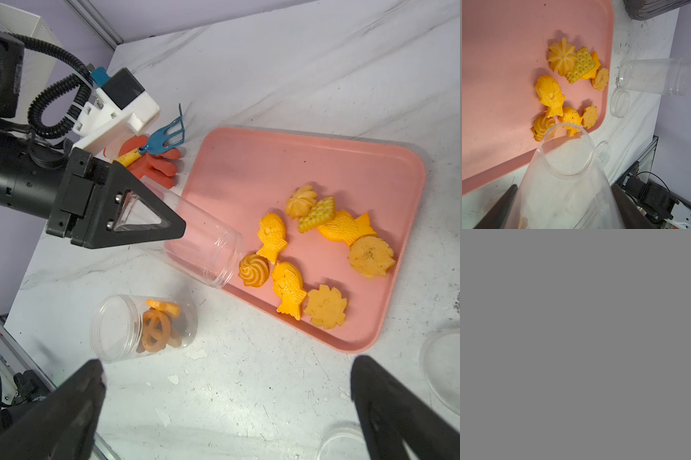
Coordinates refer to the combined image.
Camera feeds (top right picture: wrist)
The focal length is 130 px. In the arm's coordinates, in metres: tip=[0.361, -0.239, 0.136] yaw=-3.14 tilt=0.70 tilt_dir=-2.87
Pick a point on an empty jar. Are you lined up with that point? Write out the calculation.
Empty jar: at (656, 75)
Spot straight below the gripper: (512, 135)
Gap right in the picture ≈ 0.255 m
Gap up in the picture ≈ 0.072 m
Picture right, in the arm's axes = (cos(yaw), sin(yaw)) = (cos(-3.14), sin(-3.14)) = (-1.000, -0.002)
Picture up, in the arm's axes = (-sin(yaw), cos(yaw)) = (0.002, -1.000)
Move = gap right × picture right + gap up × picture up = 0.255 × (-1.000, -0.002) + 0.072 × (0.002, -1.000) = (-0.255, -0.073) m
Target = tip + move = (0.361, -0.239) + (-0.255, -0.073) = (0.106, -0.312) m
Distance to move = √((-0.255)² + (-0.073)²) = 0.265 m
Lined up (within 0.02 m)? 0.265 ≥ 0.02, so no
